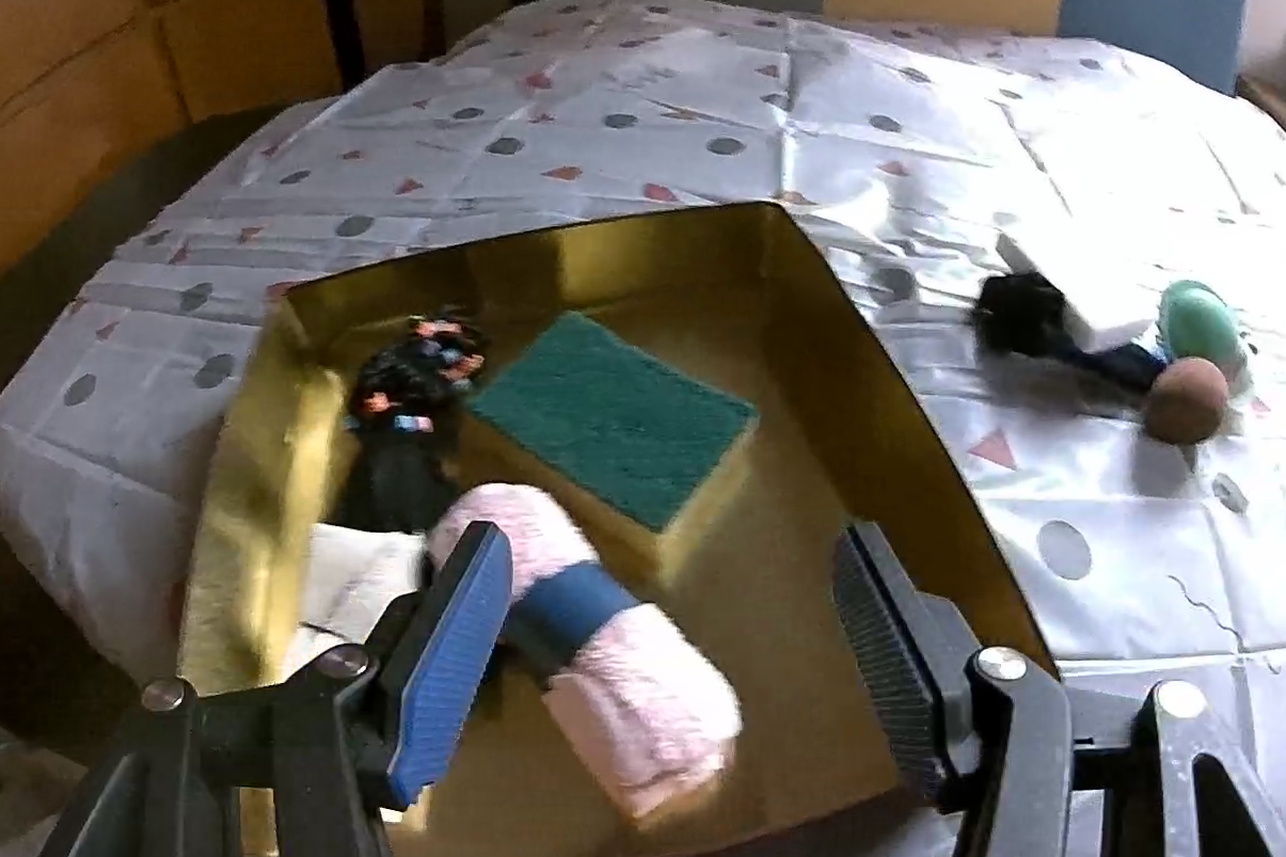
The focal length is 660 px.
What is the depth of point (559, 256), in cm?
33.6
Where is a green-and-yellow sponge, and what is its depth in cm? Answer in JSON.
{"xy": [640, 447], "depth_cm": 24.9}
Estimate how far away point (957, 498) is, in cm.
20.9
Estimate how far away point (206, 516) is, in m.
0.20
